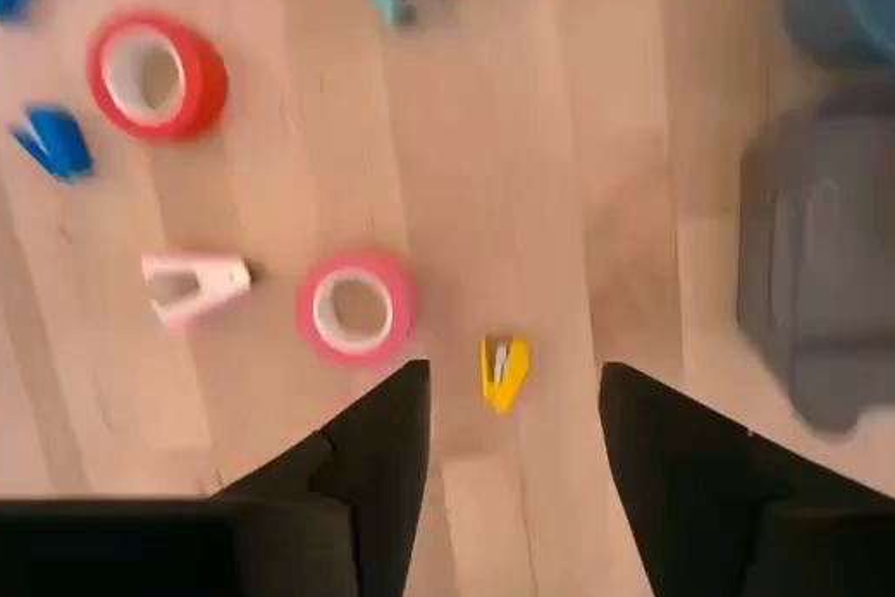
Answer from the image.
Quick check: width of the yellow stapler?
2.6 cm

How long is the yellow stapler in reality?
4.2 cm

how far is the grey bin at pixel (885, 260) from the pink tape at pixel (355, 307) in real life
27.9 cm

